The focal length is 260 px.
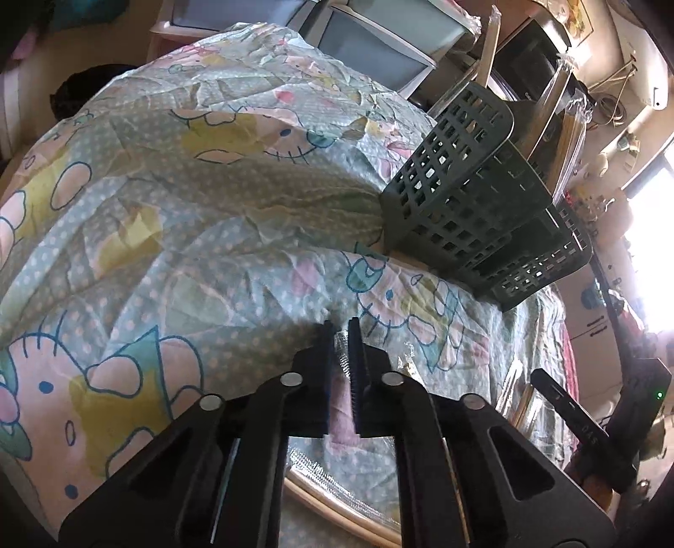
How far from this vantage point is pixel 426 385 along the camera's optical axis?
134mm

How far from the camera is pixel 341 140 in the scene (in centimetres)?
19.4

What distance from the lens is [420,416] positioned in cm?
5.9

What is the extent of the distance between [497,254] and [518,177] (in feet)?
0.246

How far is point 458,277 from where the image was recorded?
0.192 metres

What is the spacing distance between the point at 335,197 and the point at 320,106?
142mm

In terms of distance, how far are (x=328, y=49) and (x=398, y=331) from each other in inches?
25.44

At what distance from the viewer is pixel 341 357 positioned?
11.7 cm

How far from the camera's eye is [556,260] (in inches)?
6.47

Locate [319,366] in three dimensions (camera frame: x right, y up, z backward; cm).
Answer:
(-0.6, -3.4, -8.6)

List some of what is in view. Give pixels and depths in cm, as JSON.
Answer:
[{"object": "cartoon-print bedsheet", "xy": [169, 211], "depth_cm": 10.3}]

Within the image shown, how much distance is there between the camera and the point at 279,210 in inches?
5.37

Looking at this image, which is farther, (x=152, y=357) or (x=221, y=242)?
(x=221, y=242)

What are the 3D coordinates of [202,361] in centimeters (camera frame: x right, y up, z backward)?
(-5.1, -3.5, -8.4)

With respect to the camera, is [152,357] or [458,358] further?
[458,358]

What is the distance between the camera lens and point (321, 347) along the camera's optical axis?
0.322ft

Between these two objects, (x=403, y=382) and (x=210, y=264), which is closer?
(x=403, y=382)

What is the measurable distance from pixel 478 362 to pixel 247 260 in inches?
6.76
